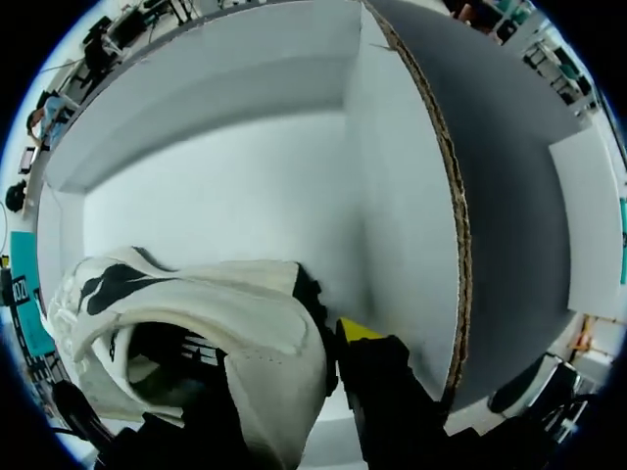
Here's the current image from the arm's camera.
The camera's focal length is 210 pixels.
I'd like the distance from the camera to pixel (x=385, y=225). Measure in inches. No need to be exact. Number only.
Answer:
4
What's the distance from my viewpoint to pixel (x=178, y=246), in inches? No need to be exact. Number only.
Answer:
6
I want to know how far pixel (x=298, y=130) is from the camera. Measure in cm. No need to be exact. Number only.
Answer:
15
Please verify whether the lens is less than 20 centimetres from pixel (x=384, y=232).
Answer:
yes
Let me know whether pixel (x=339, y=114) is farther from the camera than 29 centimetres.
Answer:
no
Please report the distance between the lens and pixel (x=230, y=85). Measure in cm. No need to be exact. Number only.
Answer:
10
